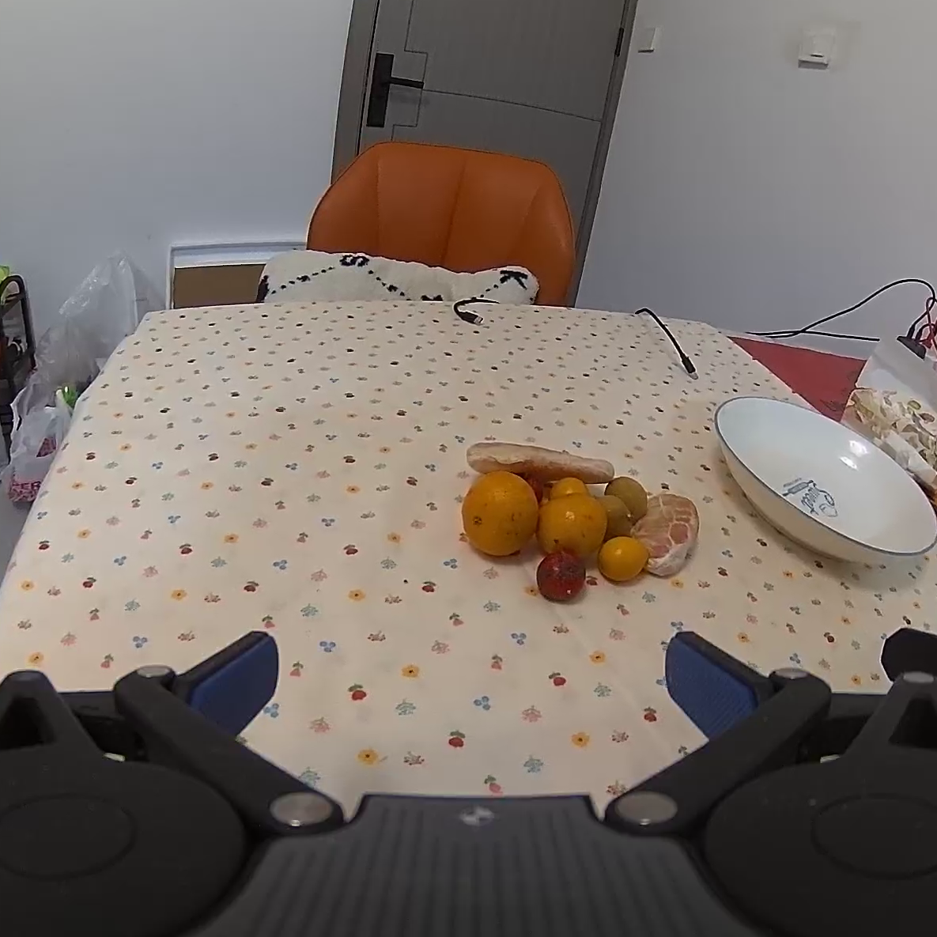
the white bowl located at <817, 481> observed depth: 441 mm.
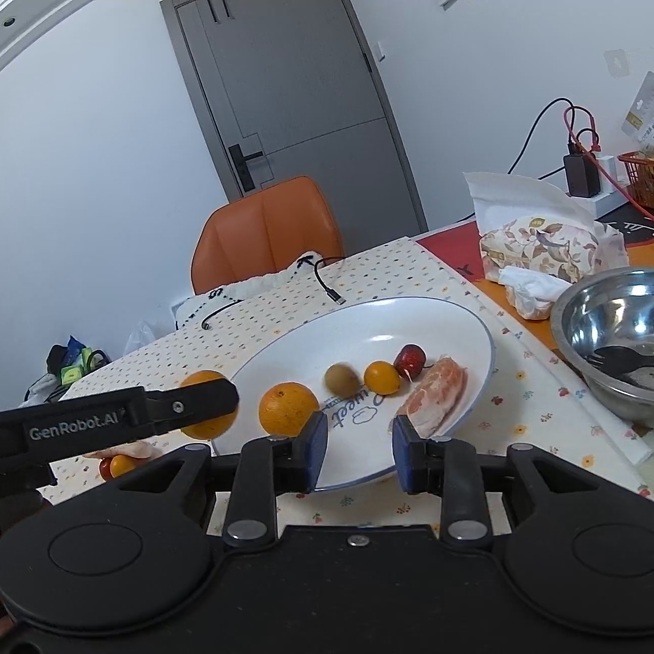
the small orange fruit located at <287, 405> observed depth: 250 mm.
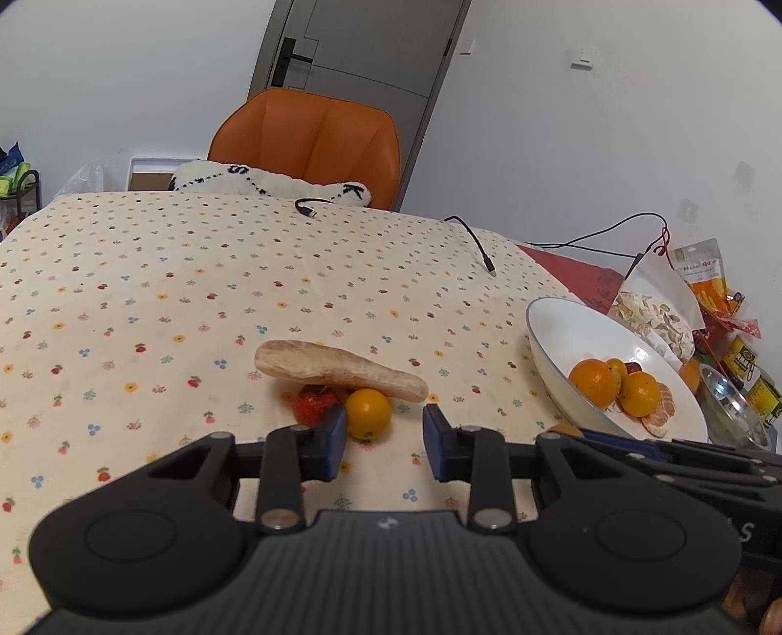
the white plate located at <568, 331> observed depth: 325 mm.
